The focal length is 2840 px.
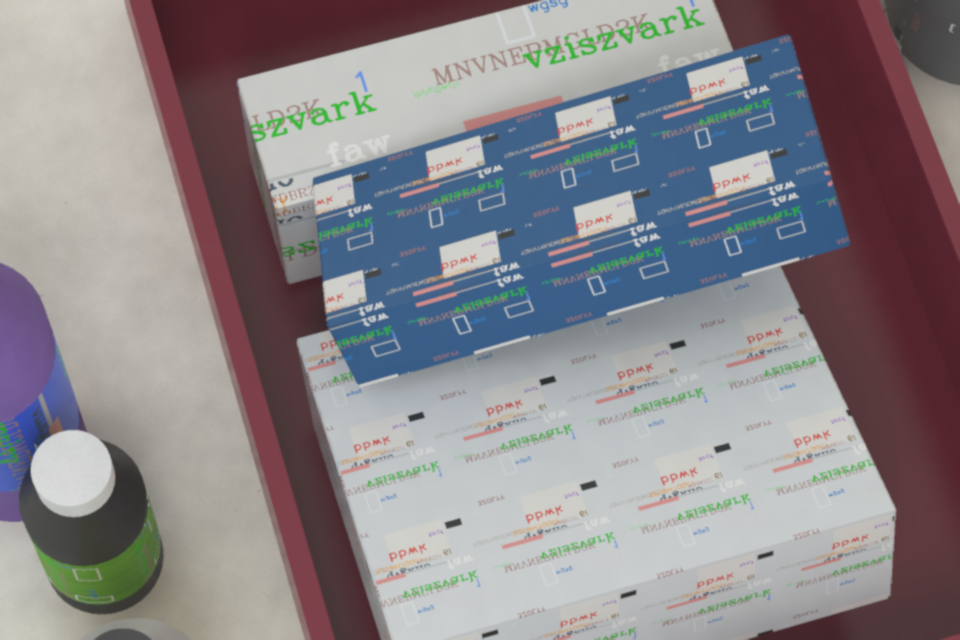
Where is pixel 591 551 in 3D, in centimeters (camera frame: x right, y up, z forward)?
(4.2, -8.7, 106.7)

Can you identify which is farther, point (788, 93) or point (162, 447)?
point (162, 447)

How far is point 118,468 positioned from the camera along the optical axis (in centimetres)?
108.5

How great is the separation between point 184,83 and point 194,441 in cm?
16.6

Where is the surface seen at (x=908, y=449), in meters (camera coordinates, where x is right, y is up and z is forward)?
(0.179, -0.054, 1.188)

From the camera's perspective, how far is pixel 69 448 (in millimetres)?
1067

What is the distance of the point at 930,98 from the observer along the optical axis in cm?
125.3

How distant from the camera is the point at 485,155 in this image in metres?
1.13

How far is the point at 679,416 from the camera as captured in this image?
1103 mm

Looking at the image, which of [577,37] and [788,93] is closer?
[788,93]

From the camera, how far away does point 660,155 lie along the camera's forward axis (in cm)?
110.3

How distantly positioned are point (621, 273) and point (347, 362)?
0.11 metres

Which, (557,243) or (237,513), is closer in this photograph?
(557,243)

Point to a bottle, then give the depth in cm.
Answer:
[91,523], 107.7 cm

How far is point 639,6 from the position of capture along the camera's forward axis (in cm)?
118.9

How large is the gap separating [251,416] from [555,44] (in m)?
0.21

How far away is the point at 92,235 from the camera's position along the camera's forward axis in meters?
1.22

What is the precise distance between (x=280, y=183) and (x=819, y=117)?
0.25 metres
